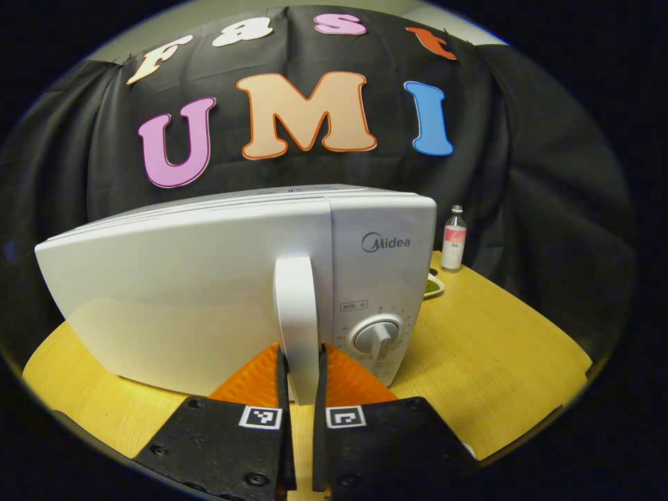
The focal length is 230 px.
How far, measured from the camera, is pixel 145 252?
0.322 ft

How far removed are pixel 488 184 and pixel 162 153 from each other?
1002 mm

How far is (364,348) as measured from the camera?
148mm

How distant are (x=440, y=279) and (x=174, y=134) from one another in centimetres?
81.7

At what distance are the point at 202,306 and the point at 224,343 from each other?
0.123 feet

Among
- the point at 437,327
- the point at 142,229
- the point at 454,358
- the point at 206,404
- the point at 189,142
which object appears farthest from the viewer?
the point at 189,142

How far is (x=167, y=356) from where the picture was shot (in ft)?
0.422

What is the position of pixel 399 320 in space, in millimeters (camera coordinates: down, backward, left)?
(56, -149, -49)

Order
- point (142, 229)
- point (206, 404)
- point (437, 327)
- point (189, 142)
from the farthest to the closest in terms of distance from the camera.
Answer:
point (189, 142)
point (437, 327)
point (142, 229)
point (206, 404)

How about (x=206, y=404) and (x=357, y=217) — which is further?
(x=357, y=217)

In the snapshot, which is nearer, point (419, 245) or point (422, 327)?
point (419, 245)

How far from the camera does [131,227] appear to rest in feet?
0.305

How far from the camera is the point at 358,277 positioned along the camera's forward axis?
12.8 cm

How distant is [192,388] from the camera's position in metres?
0.150

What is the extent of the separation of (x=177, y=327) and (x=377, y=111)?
654 mm

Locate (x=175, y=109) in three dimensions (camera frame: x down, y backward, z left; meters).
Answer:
(-0.477, -0.391, 0.434)

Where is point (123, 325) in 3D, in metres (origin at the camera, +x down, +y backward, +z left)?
(0.072, -0.112, 0.173)

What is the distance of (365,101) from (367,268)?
58.5 cm

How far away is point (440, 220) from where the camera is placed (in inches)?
23.45

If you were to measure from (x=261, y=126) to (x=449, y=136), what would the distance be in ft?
1.742

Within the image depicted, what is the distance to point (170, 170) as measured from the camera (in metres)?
0.459

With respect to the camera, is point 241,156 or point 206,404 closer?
point 206,404

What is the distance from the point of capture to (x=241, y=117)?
44.3 centimetres
